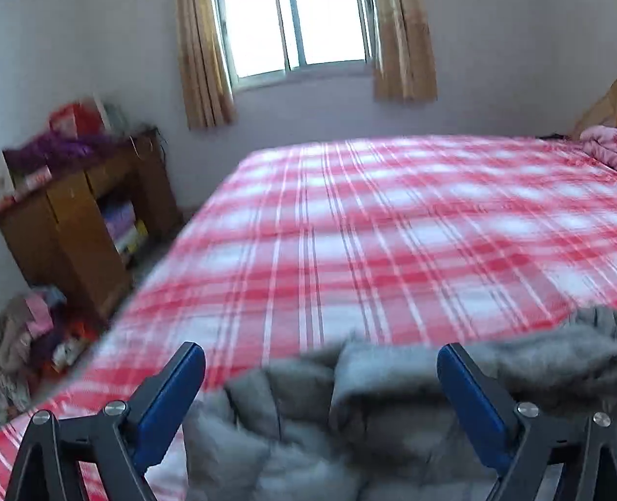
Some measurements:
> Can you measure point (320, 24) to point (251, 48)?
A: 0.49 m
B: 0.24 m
A
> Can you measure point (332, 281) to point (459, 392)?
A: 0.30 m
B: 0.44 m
A
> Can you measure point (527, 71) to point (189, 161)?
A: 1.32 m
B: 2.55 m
B
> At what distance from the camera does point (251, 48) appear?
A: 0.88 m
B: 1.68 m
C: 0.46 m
B
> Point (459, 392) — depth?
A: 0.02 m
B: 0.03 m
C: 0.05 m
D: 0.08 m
D
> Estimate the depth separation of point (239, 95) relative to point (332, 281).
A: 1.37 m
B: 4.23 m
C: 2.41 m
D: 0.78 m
A
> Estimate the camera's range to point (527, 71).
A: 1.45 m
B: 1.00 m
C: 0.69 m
A
